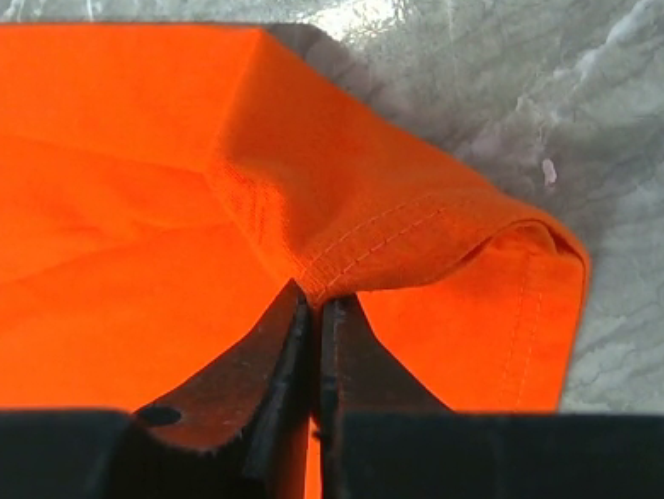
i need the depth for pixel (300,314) about 11.8 cm
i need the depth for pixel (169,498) about 4.2 cm
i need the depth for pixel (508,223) about 16.5 cm
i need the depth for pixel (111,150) about 22.9 cm
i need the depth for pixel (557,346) about 20.1 cm
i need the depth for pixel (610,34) about 17.1 cm
